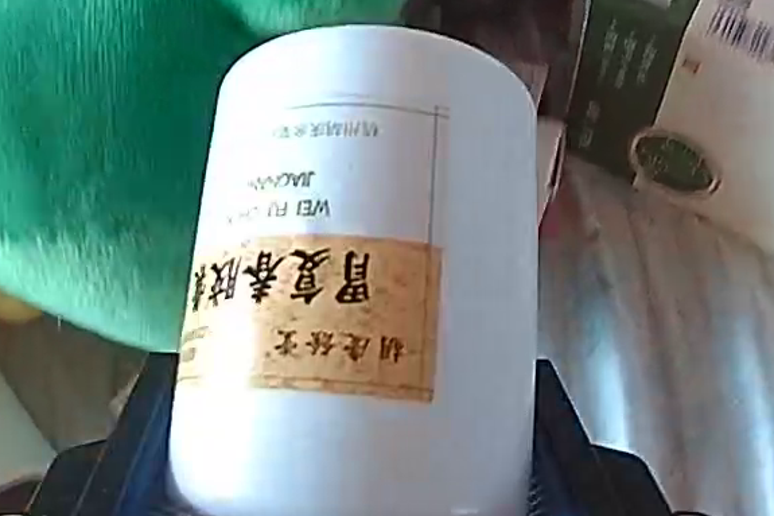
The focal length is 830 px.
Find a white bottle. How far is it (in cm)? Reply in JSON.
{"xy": [361, 314], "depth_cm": 9.0}
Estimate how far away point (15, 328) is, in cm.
26.9
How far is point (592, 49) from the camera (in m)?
0.245
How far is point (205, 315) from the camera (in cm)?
9.7
